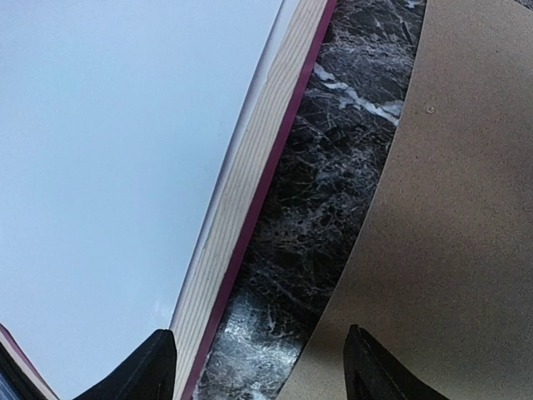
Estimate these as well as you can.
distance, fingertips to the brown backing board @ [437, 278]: 3.3 in
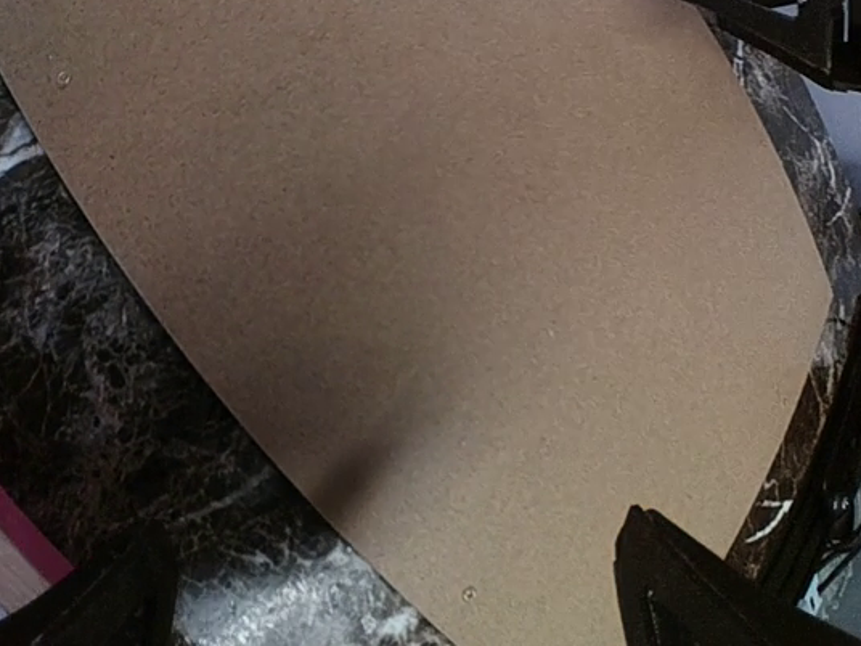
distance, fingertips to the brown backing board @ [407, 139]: 4.4 in
